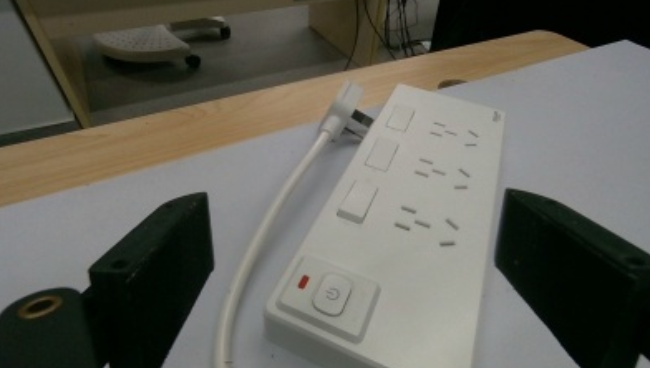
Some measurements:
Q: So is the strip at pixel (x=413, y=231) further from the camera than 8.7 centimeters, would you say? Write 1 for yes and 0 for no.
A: 1
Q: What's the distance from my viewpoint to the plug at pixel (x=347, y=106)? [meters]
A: About 0.250 meters.
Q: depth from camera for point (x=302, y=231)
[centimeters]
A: About 21.2 centimeters.
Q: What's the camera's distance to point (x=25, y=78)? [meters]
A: About 1.046 meters.
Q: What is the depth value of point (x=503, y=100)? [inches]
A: About 13.1 inches.
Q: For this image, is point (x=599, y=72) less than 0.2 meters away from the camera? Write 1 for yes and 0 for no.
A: 0
